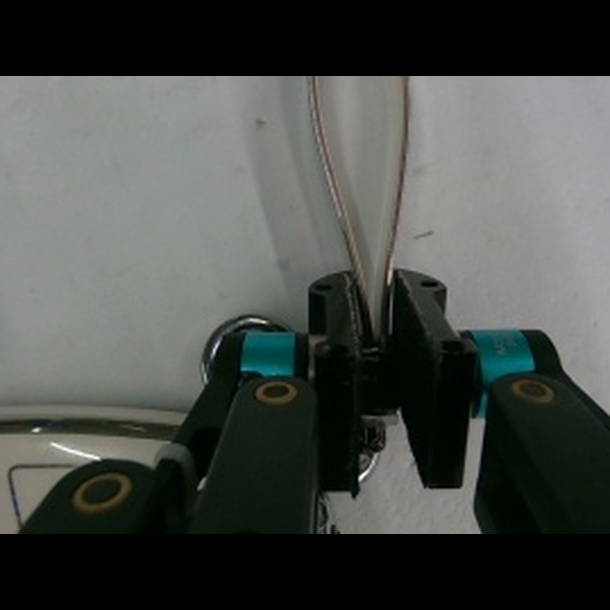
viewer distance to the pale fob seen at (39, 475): 10.5 cm.
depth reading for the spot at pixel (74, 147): 10.8 cm.
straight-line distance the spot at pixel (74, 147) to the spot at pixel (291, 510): 9.4 cm.
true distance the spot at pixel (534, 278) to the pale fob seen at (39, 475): 11.6 cm.
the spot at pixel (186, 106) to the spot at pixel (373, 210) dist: 4.8 cm.
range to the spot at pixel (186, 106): 10.9 cm.
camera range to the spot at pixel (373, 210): 9.9 cm.
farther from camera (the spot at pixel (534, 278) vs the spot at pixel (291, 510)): The spot at pixel (534, 278).
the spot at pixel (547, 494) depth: 5.2 cm.
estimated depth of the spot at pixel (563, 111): 11.1 cm.
